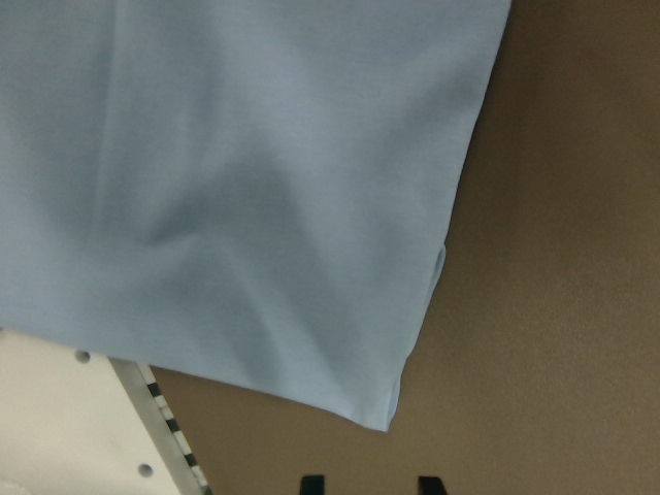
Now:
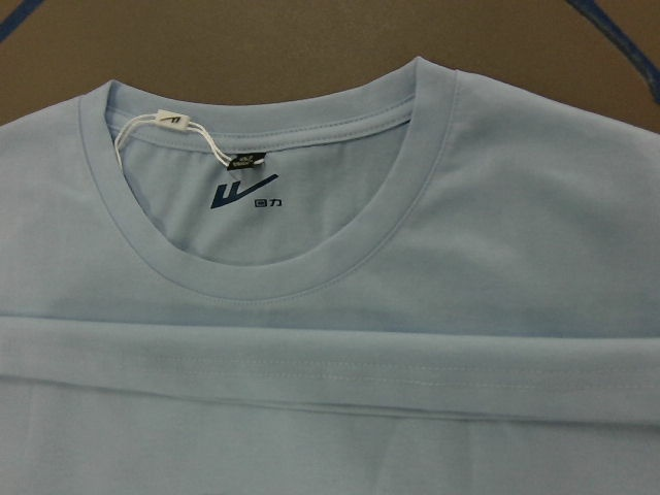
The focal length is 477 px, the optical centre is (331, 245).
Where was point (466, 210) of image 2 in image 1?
out of view
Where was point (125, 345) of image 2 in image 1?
out of view
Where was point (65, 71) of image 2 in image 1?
out of view
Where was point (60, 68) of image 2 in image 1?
out of view
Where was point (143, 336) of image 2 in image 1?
out of view
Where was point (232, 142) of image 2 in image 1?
out of view
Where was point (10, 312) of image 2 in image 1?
out of view
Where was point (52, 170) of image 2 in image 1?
out of view
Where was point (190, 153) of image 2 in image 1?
out of view
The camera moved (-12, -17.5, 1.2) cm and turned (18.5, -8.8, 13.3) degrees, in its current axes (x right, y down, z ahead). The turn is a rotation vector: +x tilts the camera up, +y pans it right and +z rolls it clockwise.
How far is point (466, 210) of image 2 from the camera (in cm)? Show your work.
In image 1: out of view, so can't triangulate
Depth ~ 21.5 cm
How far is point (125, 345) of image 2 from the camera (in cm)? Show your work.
In image 1: out of view, so can't triangulate
Depth ~ 24.6 cm
